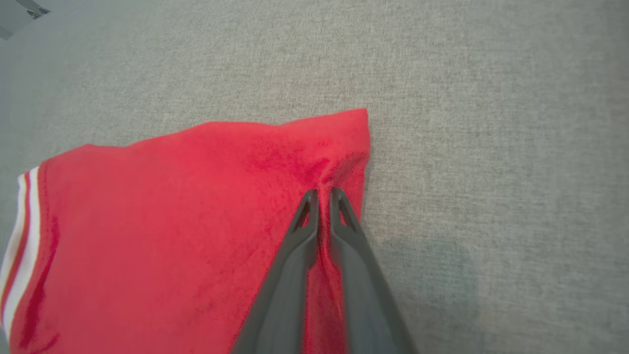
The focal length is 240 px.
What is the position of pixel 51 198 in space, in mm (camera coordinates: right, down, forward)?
(-168, 14, 148)

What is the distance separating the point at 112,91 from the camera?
0.633 ft

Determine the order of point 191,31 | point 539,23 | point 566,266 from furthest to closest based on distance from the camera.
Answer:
point 191,31, point 539,23, point 566,266

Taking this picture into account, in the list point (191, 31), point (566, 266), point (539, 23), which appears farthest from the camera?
point (191, 31)

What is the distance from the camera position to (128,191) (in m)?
0.134

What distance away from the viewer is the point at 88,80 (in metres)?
0.208

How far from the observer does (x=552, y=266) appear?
0.313 ft

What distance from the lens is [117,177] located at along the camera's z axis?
0.138 meters

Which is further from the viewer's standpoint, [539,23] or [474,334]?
[539,23]

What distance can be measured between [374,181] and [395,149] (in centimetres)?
2.0

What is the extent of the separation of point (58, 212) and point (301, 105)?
0.541 ft

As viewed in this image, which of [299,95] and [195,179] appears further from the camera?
[299,95]

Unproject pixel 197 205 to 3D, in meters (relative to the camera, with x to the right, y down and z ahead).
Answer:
(-0.057, 0.014, 0.121)

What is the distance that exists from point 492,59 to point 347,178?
10.4 cm

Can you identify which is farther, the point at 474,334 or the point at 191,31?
the point at 191,31

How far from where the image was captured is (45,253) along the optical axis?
0.454 ft

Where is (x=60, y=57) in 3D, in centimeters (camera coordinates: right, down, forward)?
(-26.4, -12.6, 23.8)

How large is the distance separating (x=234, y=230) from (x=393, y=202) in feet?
0.252

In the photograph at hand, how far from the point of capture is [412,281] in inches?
4.18

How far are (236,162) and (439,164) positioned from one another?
10.1 centimetres

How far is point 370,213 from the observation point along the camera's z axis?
4.63 inches

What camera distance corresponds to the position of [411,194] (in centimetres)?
11.6

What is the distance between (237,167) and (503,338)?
0.139 meters
